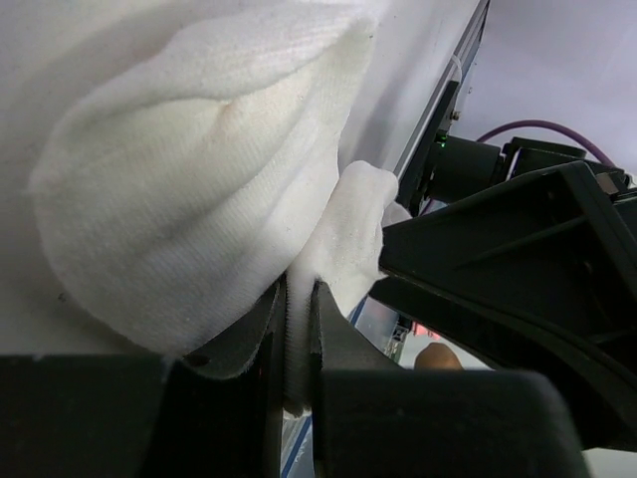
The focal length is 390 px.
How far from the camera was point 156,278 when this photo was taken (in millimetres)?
87

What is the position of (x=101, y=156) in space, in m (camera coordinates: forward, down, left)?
(0.070, -0.015, 0.039)

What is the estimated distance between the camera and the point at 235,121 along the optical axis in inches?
3.69

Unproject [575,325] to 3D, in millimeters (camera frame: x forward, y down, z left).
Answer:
(134, 29, -90)

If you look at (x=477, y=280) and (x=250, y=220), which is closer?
(x=250, y=220)

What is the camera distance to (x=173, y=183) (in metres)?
0.083

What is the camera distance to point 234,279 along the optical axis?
11.1cm

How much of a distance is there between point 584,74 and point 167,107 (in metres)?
0.625

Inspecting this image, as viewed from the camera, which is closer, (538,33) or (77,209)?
(77,209)

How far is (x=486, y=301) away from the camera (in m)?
0.142

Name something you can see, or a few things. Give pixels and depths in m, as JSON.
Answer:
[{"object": "white sock", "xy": [189, 169], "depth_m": 0.085}]

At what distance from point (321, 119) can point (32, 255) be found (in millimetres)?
92

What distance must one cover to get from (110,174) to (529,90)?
645 millimetres

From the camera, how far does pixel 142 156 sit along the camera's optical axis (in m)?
0.076

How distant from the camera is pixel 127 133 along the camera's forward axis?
0.072 meters

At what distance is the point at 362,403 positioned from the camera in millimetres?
32

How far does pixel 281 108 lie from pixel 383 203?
67 millimetres

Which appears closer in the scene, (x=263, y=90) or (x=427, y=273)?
(x=263, y=90)
